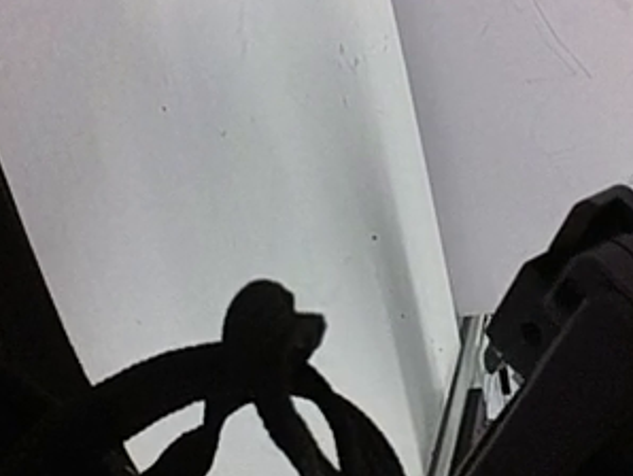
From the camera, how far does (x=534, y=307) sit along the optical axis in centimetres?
16.0

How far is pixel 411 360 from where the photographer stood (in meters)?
0.49

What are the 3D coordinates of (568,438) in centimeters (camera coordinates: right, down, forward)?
(4.1, 3.3, 11.1)

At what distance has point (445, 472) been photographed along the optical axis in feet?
1.68

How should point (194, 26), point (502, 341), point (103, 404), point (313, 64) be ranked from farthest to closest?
1. point (313, 64)
2. point (194, 26)
3. point (502, 341)
4. point (103, 404)

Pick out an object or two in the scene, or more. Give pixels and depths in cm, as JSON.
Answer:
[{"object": "small twist", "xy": [268, 330], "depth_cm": 10.1}]

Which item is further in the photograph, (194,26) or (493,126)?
(493,126)

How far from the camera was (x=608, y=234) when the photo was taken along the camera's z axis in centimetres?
14.2

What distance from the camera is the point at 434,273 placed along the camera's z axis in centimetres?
58.6

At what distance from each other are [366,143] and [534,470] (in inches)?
13.66

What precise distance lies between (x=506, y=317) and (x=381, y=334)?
262 mm

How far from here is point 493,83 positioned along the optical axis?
58.6 centimetres

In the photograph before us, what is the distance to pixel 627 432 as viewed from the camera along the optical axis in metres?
0.13

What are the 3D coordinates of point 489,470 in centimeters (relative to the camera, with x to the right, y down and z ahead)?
(2.8, 3.8, 11.2)

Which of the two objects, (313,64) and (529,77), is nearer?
(313,64)

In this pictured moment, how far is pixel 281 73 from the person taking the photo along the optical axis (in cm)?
33.1

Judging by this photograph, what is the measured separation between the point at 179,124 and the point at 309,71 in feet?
0.44

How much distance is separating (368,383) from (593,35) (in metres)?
0.35
